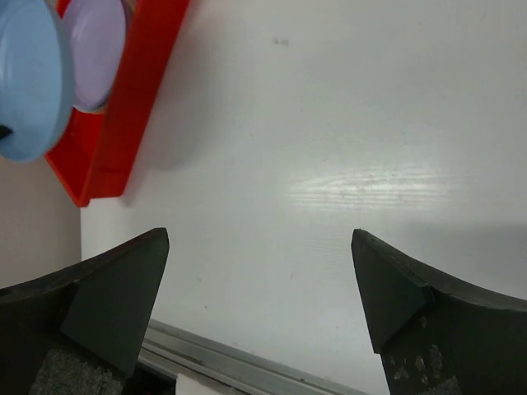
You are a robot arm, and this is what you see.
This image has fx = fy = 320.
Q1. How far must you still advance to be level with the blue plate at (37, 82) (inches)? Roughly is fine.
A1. 10

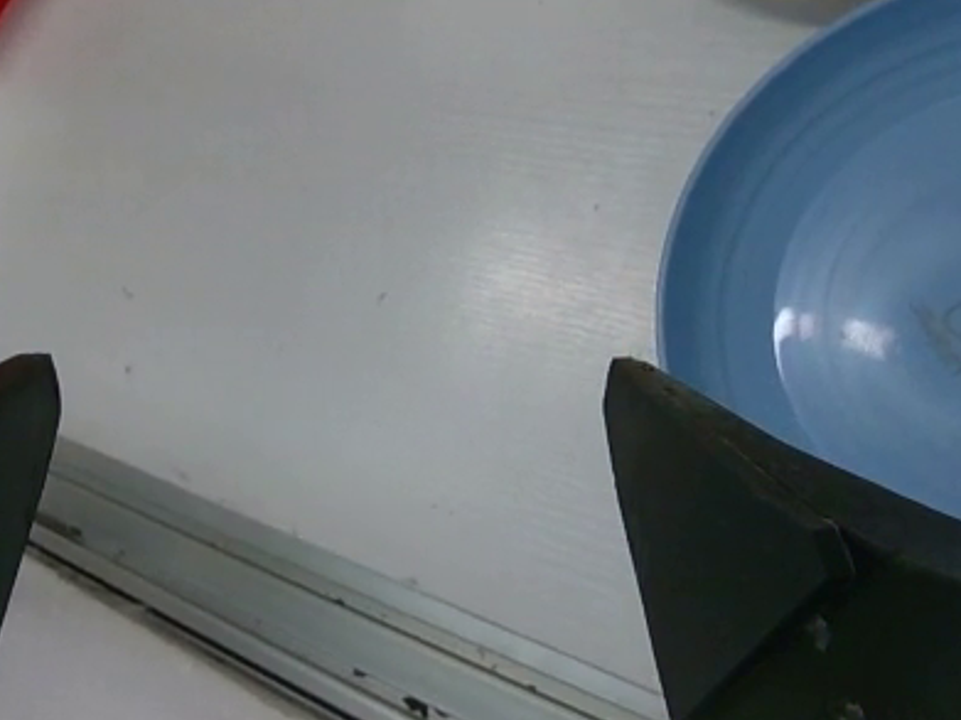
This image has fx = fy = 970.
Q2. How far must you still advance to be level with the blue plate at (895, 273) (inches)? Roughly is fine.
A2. 4

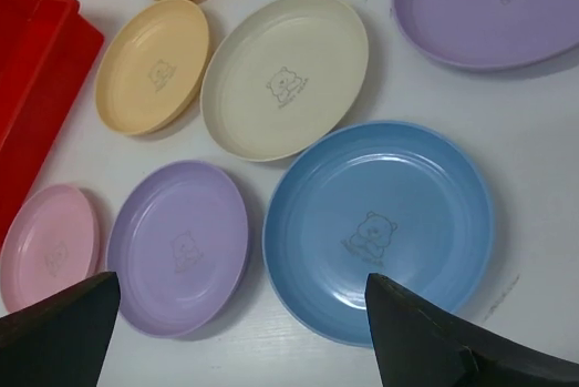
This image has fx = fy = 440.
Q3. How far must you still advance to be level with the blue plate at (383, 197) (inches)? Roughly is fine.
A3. 8

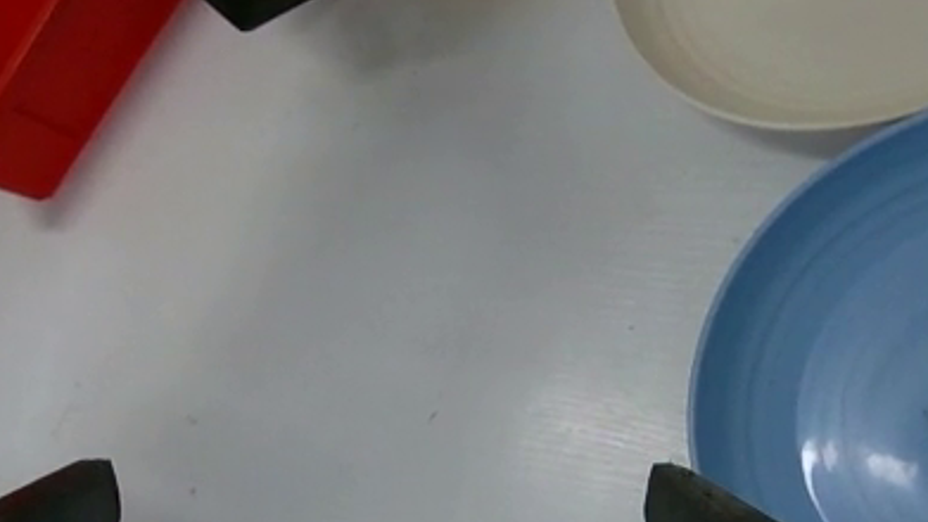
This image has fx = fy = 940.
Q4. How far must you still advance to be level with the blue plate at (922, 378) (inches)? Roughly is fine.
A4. 4

